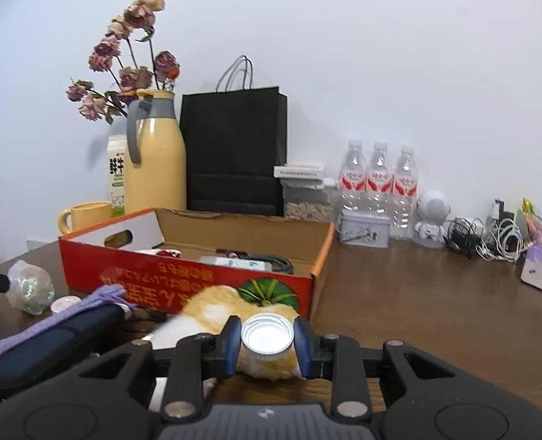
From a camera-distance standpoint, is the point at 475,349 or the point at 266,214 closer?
the point at 475,349

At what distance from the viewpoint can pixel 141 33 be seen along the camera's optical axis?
741 mm

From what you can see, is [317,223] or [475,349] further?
[317,223]

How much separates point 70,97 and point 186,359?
2.901 ft

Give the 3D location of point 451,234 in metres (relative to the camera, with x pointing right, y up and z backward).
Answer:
(0.441, -0.025, -0.622)

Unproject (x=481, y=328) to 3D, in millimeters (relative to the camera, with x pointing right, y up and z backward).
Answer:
(254, -121, -266)

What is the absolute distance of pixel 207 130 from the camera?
25.98 inches

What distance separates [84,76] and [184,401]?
1177 mm

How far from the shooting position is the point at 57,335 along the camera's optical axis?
0.157 meters

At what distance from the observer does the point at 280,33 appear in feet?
2.197

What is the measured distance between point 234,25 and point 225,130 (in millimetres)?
349

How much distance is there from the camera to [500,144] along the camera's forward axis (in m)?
0.584

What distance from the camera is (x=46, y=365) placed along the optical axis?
129 millimetres

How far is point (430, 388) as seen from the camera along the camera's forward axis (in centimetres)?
5.5

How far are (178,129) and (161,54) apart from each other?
202mm

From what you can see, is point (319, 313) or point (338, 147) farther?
point (338, 147)

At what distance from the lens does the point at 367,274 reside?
0.436 metres

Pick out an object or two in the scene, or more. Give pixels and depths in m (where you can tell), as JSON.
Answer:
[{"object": "open red cardboard box", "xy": [188, 281], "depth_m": 0.261}, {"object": "small round silver metal cap", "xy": [267, 337], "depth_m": 0.122}, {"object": "yellow-and-white plush toy", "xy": [224, 309]}]
